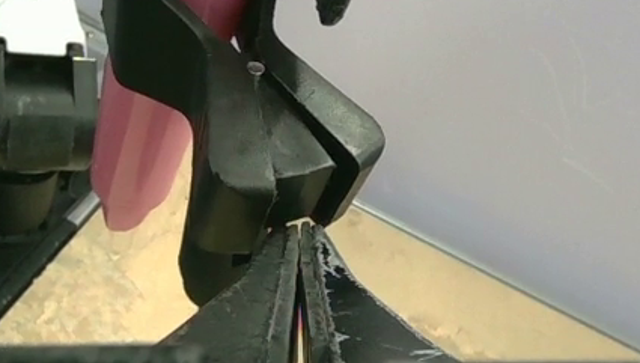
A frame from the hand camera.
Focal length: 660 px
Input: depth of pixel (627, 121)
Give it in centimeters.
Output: 62.9 cm
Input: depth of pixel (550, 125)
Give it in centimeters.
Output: 64.9 cm
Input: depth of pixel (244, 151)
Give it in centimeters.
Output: 12.8 cm
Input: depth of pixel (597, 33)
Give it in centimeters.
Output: 59.4 cm
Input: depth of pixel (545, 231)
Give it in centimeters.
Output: 71.4 cm
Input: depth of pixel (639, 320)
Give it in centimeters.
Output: 74.6 cm
